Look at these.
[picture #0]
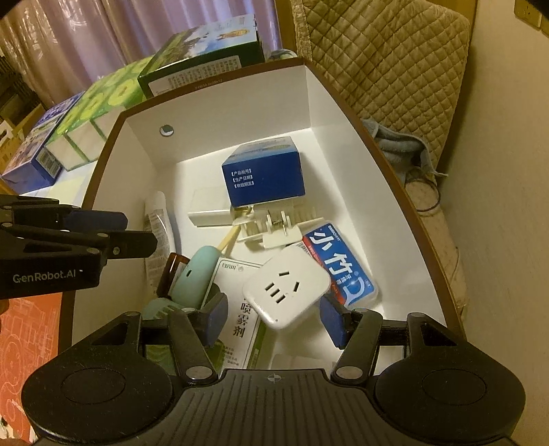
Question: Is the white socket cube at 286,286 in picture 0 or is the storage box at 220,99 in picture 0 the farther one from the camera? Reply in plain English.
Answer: It would be the storage box.

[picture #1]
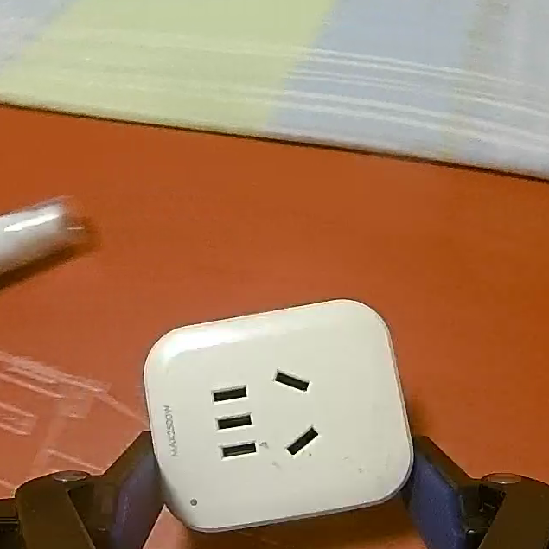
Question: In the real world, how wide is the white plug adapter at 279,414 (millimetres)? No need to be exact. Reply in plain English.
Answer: It's about 49 mm across.

